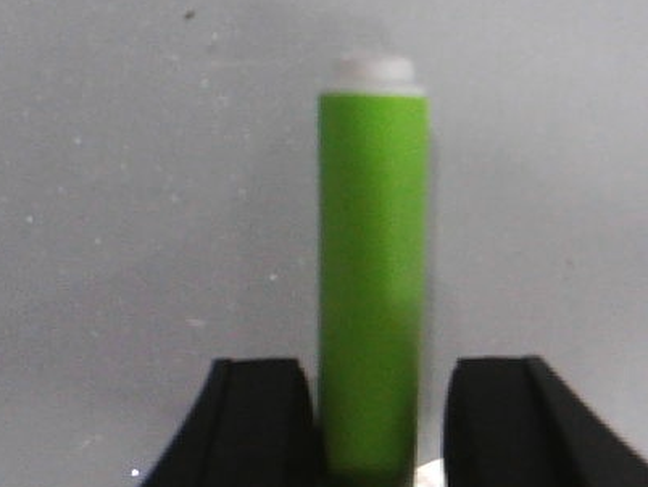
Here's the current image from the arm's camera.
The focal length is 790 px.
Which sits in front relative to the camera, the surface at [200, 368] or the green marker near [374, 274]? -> It's the green marker near [374, 274].
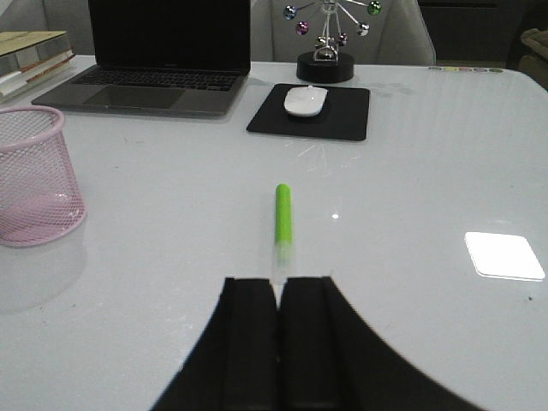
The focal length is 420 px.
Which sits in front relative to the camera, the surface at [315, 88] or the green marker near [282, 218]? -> It's the green marker near [282, 218].
